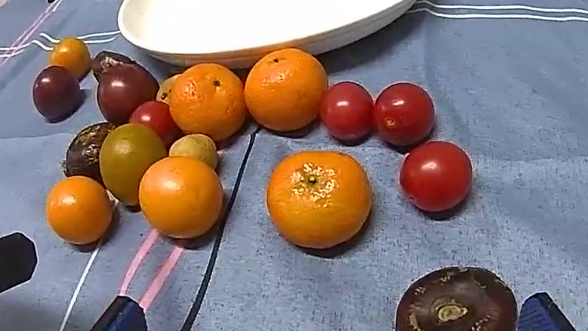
If the red tomato at (438, 174) tows the orange at (321, 197) behind it, which way is the pair heading in the image, right or left?
right

After rotating the image 180 degrees, does the red tomato at (438, 174) appear to the left of the orange at (321, 197)?
yes

